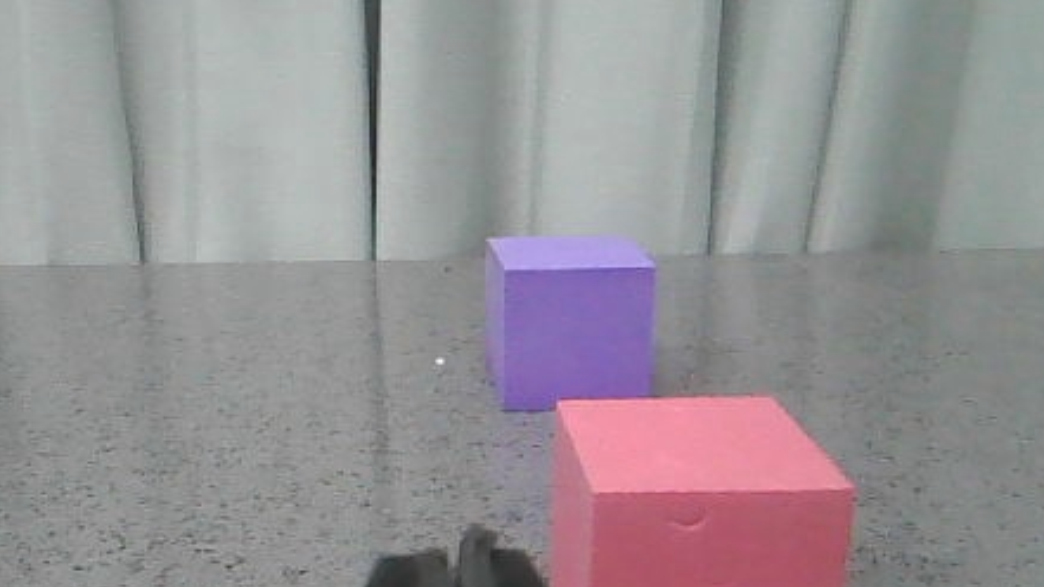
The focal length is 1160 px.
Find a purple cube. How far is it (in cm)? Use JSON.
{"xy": [571, 323], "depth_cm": 46.5}
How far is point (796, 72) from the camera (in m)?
0.694
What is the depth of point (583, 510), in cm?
27.4
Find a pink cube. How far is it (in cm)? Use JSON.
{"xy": [701, 555], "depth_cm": 26.3}
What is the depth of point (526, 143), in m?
0.714
